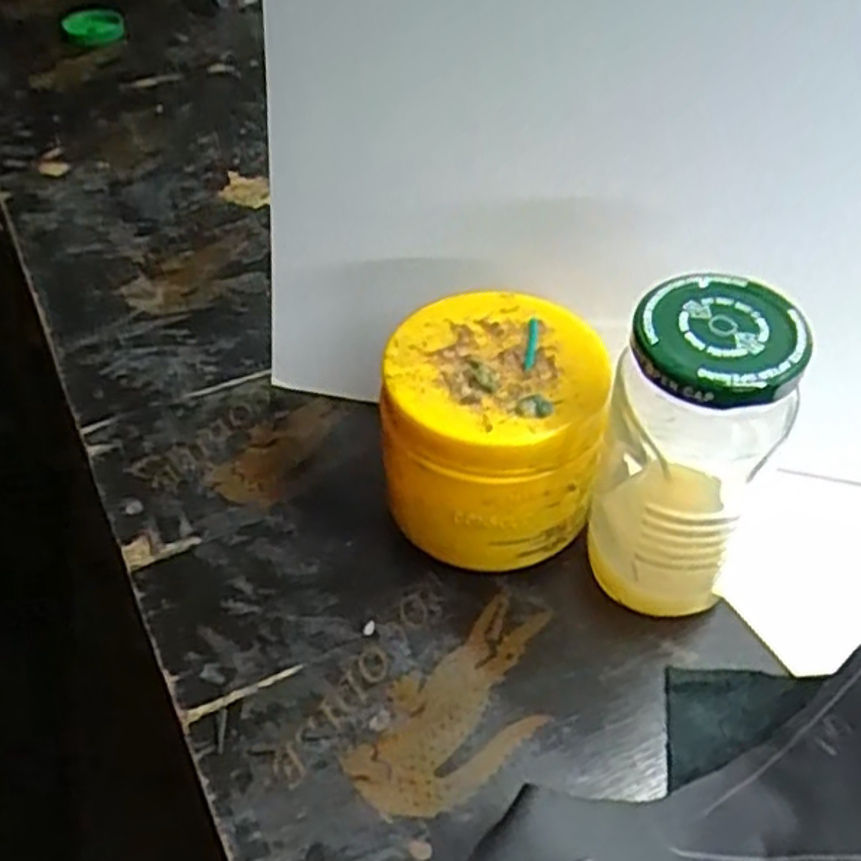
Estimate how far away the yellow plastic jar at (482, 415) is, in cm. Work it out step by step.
Opposite edges: (496, 291), (496, 571)
Real size ≈ 12.1 cm
Size in the image = 571 − 291 = 280 px
Focal length ≈ 910 px
Distance from the camera = focal length × real size / size in the image = 910 × 12.1 / 280 = 39.3 cm
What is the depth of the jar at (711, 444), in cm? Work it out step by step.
Opposite edges: (731, 274), (648, 615)
Real size ≈ 13.5 cm
Size in the image = √((731 − 648)² + (615 − 274)²) = 351 px
Distance from the camera = focal length × real size / size in the image = 910 × 13.5 / 351 = 35.0 cm
